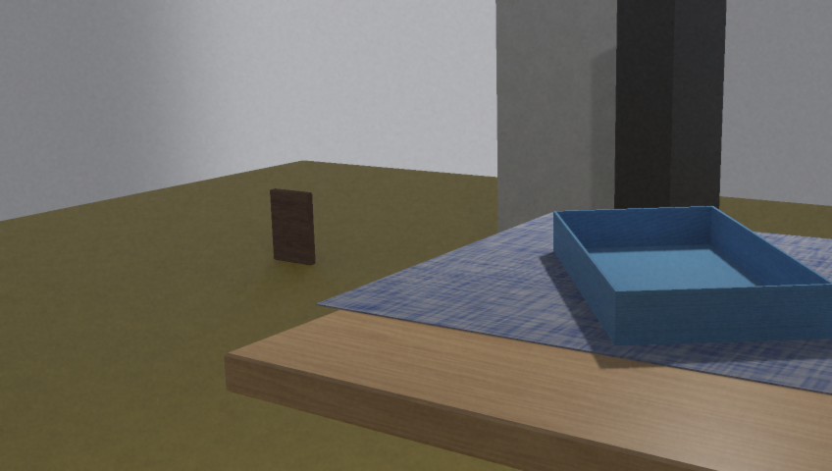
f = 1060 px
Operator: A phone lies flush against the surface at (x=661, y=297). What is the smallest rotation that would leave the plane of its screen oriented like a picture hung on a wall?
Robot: 0 deg
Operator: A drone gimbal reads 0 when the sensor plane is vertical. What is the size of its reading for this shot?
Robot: 13 deg
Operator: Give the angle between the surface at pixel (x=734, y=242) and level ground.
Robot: 90 deg
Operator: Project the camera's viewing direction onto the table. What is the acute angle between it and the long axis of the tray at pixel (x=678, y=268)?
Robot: 1 deg
